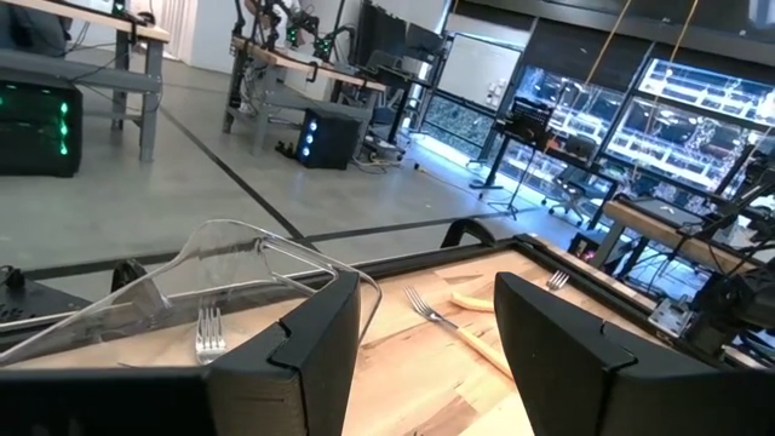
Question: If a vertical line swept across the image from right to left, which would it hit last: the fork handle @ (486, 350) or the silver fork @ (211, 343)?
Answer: the silver fork

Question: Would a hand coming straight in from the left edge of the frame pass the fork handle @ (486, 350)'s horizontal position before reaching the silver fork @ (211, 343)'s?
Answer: no

